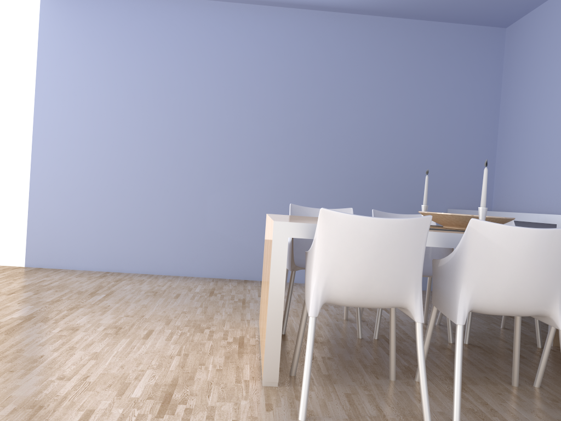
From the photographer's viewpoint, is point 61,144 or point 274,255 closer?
point 274,255

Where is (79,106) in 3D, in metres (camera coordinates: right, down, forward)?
(-1.93, -1.00, 4.67)

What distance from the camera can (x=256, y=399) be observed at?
1959 millimetres

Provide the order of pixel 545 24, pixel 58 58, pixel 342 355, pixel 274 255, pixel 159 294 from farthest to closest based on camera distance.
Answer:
1. pixel 58 58
2. pixel 545 24
3. pixel 159 294
4. pixel 342 355
5. pixel 274 255

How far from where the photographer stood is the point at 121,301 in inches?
138

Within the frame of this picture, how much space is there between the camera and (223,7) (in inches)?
186

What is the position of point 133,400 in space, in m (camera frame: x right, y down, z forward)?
(-0.57, 0.73, 1.88)

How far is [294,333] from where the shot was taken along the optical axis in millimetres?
2983

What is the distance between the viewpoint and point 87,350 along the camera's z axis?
2.41 meters

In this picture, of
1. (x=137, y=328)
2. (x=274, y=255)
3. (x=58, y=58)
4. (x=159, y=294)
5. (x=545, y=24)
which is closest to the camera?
(x=274, y=255)

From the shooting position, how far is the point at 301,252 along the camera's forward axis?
3300mm

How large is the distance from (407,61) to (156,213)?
2.91m

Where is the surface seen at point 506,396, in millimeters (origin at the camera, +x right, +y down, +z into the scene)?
(1019, 836, 2191)

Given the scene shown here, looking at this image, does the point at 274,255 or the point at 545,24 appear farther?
the point at 545,24

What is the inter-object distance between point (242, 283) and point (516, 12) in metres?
3.59

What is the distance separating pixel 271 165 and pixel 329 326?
2.03 meters

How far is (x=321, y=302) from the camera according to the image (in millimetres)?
1904

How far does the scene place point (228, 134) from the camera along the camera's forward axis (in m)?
4.76

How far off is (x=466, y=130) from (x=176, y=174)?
293 cm

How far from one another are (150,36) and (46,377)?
357cm

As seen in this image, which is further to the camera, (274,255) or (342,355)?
(342,355)

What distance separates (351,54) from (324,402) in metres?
3.70

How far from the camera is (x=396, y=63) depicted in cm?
484
